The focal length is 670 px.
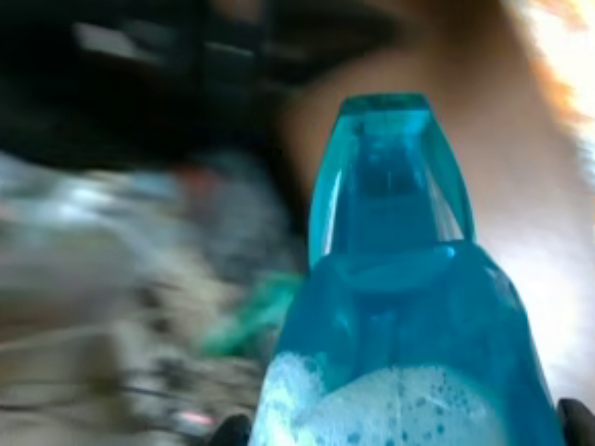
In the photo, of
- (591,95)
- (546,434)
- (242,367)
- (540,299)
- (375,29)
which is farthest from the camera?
(242,367)

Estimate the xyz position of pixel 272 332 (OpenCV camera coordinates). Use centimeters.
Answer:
(-1.3, 6.3, 38.5)

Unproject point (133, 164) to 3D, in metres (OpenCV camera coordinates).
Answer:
(-0.085, -0.031, 0.366)

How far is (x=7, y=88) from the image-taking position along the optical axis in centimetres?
31.1

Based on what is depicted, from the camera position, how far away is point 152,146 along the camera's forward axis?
0.361m

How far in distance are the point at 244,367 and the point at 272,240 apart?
0.079 meters

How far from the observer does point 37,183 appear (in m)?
0.357

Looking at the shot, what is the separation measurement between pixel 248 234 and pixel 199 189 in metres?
0.048

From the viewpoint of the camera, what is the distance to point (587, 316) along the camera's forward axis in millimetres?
288

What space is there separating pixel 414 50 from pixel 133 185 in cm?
17.4

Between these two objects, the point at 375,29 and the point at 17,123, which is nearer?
the point at 375,29

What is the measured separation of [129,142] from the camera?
0.349m

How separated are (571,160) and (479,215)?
54 millimetres

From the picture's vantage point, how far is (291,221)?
1.303ft

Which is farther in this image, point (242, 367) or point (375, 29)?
point (242, 367)

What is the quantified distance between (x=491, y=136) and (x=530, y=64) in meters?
0.040

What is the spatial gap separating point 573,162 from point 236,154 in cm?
20.8

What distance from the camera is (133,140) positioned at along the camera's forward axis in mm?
350

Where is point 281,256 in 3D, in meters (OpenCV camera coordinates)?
(-0.008, 0.020, 0.391)

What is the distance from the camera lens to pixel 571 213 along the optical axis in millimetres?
295

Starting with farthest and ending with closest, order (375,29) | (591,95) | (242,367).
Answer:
1. (242,367)
2. (375,29)
3. (591,95)

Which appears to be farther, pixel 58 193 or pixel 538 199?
pixel 58 193

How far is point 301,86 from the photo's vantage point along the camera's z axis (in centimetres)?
29.0
